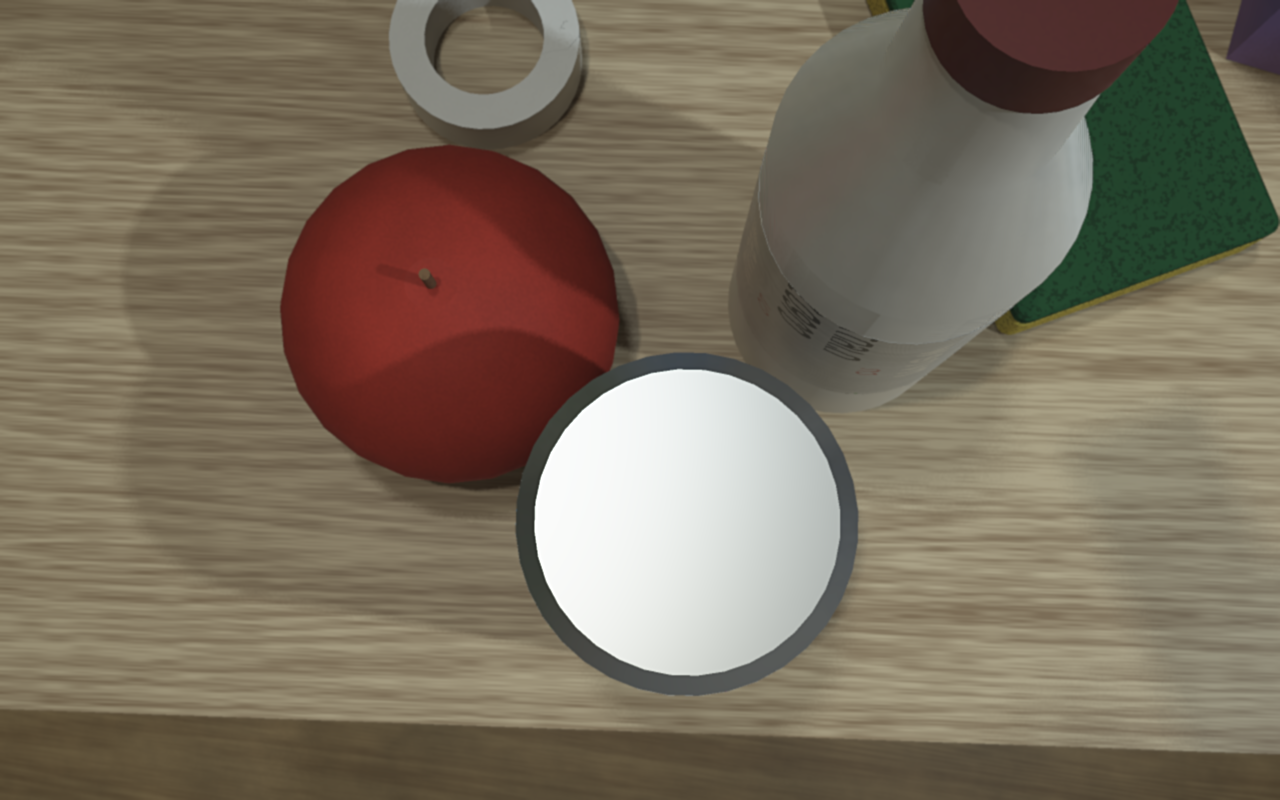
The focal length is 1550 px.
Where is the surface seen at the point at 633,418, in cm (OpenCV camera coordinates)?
(-0.1, 0.4, 29.7)

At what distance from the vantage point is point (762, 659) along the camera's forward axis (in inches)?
11.48

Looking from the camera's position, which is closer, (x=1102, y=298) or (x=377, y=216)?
(x=377, y=216)

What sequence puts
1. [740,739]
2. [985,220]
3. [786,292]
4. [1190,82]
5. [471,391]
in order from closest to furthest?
[985,220], [786,292], [471,391], [1190,82], [740,739]

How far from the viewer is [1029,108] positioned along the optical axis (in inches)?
8.16

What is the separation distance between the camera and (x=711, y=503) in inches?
11.60

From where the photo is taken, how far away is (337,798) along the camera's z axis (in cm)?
114.4

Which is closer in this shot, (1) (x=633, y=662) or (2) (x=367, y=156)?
(1) (x=633, y=662)

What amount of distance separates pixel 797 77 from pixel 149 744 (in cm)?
99.8

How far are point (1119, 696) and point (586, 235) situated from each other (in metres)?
0.187

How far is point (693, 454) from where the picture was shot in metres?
0.296

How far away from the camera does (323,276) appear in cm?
35.4

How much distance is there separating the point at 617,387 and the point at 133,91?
0.209 meters

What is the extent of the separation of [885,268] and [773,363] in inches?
4.62

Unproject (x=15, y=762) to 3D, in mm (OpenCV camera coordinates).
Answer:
(-462, 268, 1147)

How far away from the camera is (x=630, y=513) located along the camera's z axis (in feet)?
0.966

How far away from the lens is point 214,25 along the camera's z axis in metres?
0.434

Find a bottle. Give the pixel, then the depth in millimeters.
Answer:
(922,186), 248 millimeters

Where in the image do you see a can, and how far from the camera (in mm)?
(686, 524), 294 mm
